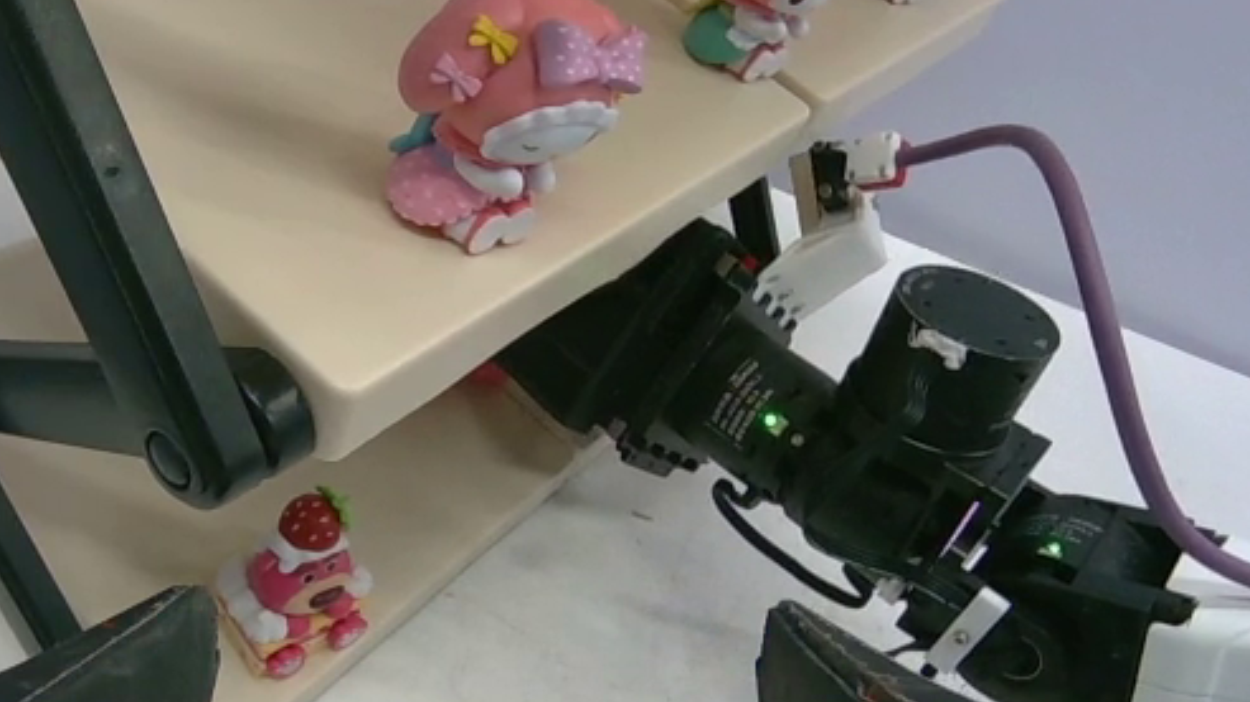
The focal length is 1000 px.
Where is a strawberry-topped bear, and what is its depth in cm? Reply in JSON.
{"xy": [295, 594], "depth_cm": 34.8}
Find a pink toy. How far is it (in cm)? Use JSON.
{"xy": [513, 79], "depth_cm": 19.4}
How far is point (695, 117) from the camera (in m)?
0.308
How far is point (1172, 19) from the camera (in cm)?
68.1
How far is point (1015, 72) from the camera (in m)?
0.726
